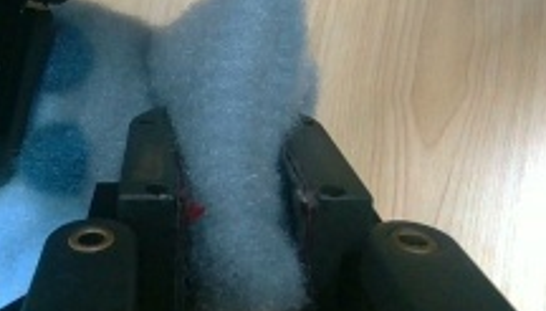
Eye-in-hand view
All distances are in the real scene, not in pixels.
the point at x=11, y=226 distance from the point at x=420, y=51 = 21 cm.
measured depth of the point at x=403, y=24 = 28 cm.
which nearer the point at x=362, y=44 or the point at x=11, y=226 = The point at x=11, y=226.
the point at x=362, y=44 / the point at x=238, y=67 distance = 19 cm.
